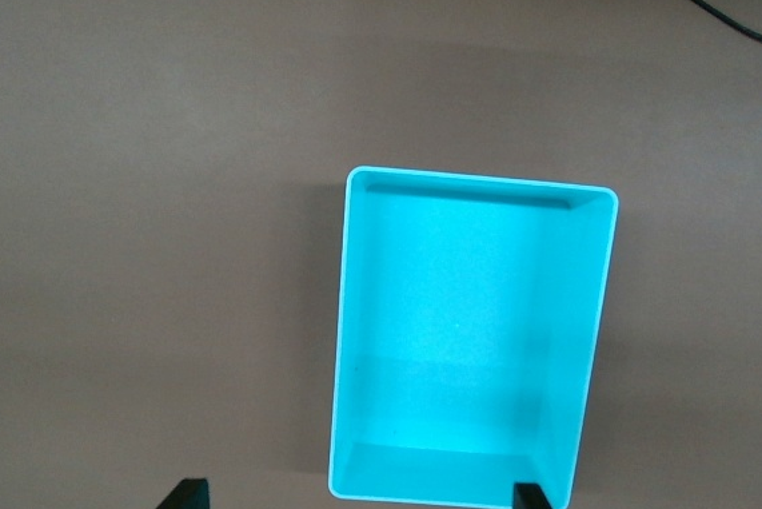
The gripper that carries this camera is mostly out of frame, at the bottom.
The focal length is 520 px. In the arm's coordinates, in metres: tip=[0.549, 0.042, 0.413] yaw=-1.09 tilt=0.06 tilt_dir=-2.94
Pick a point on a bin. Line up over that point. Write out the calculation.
Bin: pixel (470, 344)
Where the gripper would land: (391, 295)
Offset right in the picture ≈ 0.087 m
Offset up in the picture ≈ -0.056 m
Picture right, in the arm's axes = (cos(yaw), sin(yaw)) = (cos(-1.09), sin(-1.09)) = (0.462, -0.887)
Picture up, in the arm's axes = (-sin(yaw), cos(yaw)) = (0.887, 0.462)
Move = offset right * picture right + offset up * picture up = 0.087 * (0.462, -0.887) + (-0.056) * (0.887, 0.462) = (-0.009, -0.103) m
Target = tip + move = (0.549, 0.042) + (-0.009, -0.103) = (0.540, -0.061) m
Length of the move = sqrt((-0.009)^2 + (-0.103)^2) = 0.103 m
Lined up before moving (within 0.02 m)? 0.103 >= 0.02, so no
